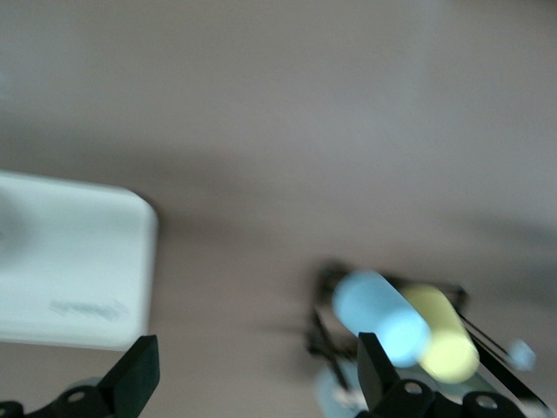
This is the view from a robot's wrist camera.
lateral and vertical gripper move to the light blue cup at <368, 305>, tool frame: 10.7 centimeters to the right and 5.9 centimeters down
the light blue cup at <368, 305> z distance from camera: 37.5 centimeters
